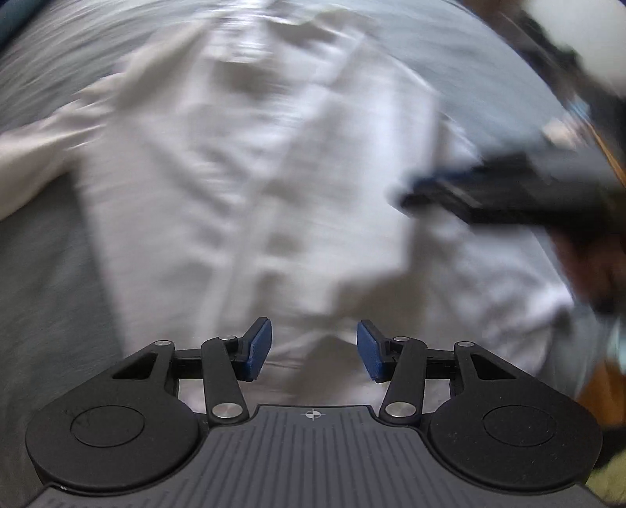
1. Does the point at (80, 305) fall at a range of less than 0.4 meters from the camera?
yes
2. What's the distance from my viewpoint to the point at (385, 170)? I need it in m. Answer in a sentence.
The image puts the point at (385, 170) at a depth of 0.230 meters.
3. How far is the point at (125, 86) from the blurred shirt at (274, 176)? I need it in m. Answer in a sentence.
A string stretched from the point at (125, 86) to the blurred shirt at (274, 176) would measure 0.192 meters.
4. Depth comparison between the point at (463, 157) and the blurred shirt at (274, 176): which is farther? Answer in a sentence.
In terms of distance to the camera, between the point at (463, 157) and the blurred shirt at (274, 176) the larger belongs to the point at (463, 157).
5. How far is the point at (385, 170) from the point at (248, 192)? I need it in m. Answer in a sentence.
In the real scene, the point at (385, 170) and the point at (248, 192) are separated by 0.113 meters, point to point.
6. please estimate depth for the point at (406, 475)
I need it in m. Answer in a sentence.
In this image, the depth of the point at (406, 475) is roughly 0.042 meters.
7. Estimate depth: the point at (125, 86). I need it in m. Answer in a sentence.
Seen from the camera, the point at (125, 86) lies at a depth of 0.208 meters.
